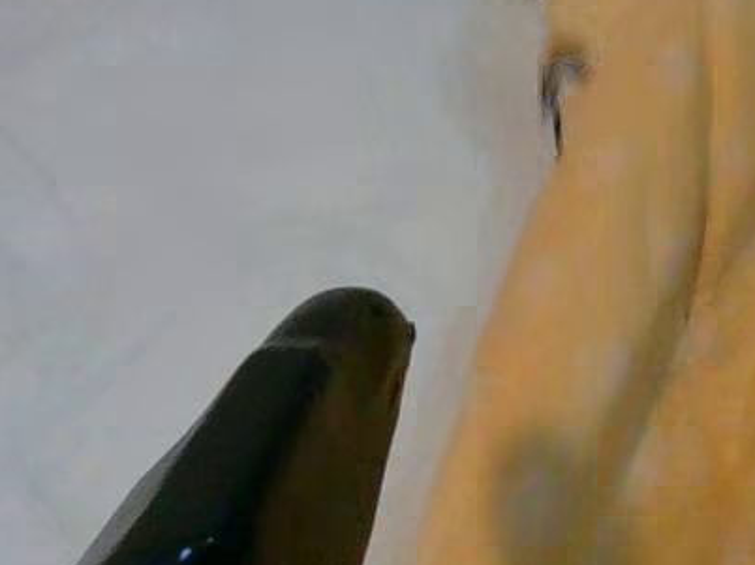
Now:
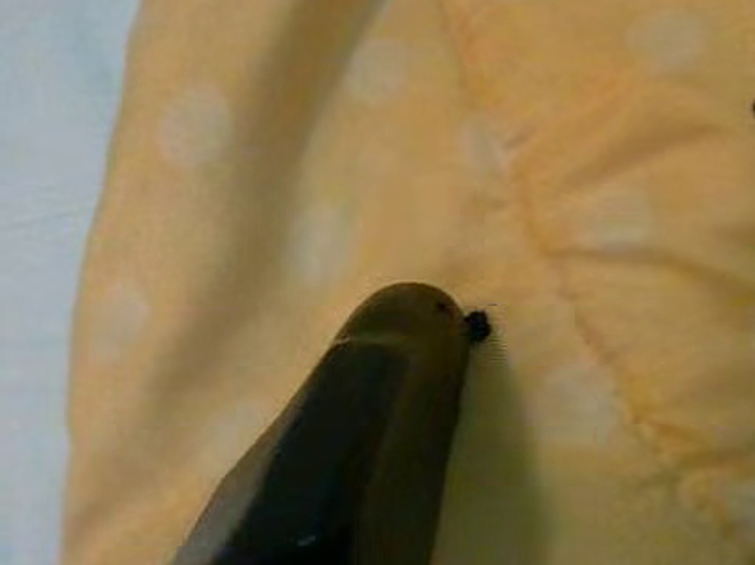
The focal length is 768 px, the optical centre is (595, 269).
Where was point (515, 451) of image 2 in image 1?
out of view
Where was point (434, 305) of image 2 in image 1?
on the gripper
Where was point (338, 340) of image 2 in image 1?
on the gripper
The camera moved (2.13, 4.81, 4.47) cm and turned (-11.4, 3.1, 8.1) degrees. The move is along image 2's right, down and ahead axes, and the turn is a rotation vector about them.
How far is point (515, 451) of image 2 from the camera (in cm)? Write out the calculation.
Match in image 1: out of view, so can't triangulate
Estimated depth ≈ 9.8 cm
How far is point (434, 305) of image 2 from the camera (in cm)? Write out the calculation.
Match in image 1: it moves with the camera, so can't triangulate
Estimated depth ≈ 9.6 cm
